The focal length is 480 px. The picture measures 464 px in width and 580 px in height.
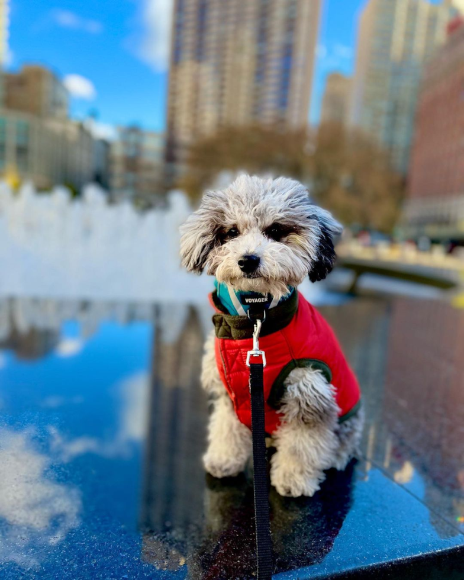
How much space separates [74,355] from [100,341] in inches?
23.9

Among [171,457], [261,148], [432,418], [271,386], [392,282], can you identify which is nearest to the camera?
[271,386]

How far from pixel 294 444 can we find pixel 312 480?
9.7 inches

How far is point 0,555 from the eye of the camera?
186 cm

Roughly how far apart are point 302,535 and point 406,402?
7.72 ft

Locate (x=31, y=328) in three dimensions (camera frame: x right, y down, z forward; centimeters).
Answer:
(-228, 43, 545)

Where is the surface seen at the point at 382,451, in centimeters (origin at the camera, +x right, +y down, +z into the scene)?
(95, 103, 304)

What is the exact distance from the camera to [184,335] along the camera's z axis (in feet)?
19.1

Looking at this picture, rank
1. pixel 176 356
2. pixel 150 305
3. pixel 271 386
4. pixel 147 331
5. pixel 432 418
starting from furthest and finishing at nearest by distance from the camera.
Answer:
pixel 150 305, pixel 147 331, pixel 176 356, pixel 432 418, pixel 271 386

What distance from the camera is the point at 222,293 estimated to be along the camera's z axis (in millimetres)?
2186

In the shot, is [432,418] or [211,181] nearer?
[432,418]

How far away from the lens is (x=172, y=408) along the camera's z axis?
367 cm

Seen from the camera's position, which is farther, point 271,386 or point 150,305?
point 150,305

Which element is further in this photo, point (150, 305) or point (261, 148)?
point (261, 148)

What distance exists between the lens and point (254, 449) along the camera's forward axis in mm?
1846

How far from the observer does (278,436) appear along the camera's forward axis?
239 cm

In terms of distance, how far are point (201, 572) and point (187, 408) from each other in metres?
1.87

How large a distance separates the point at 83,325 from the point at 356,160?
30.6m

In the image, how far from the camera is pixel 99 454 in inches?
109

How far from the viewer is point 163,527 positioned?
7.14 feet

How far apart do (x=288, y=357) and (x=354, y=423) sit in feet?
2.47

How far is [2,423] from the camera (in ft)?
8.91

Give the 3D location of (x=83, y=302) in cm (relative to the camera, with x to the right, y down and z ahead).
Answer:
(-225, 19, 726)
